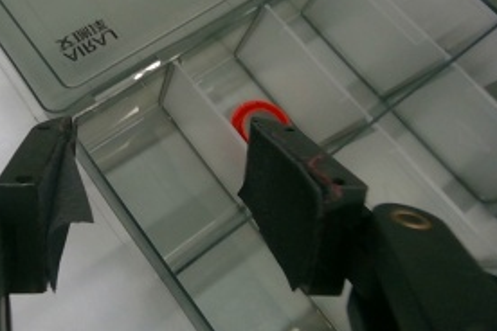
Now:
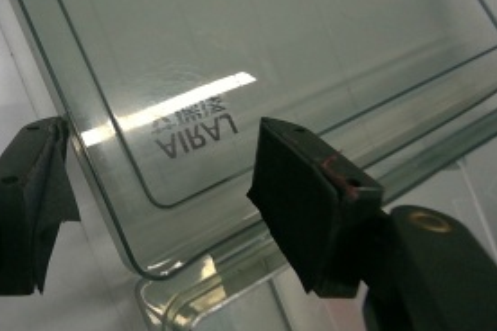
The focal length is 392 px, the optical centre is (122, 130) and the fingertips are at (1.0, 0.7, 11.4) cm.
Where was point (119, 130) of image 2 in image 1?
[40, 54]
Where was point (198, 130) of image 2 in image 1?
[91, 42]
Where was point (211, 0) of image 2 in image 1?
out of view
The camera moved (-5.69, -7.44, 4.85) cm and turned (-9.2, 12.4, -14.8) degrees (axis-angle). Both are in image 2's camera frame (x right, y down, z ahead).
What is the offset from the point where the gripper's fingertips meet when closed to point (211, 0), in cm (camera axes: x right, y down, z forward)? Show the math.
Match in image 1: out of view, so can't triangulate
Depth by eye: about 14.2 cm
Right of the camera = (x - centre x) * depth / focal length = (211 - 122) * 14.2 / 392 = 3.2 cm
Down from the camera = (y - centre y) * depth / focal length = (0 - 130) * 14.2 / 392 = -4.7 cm
Offset = (right, down, depth) - fingertips = (3.2, -4.7, 14.2) - (1.0, 0.7, 11.4) = (2.2, -5.4, 2.8) cm
Between the fingers? no
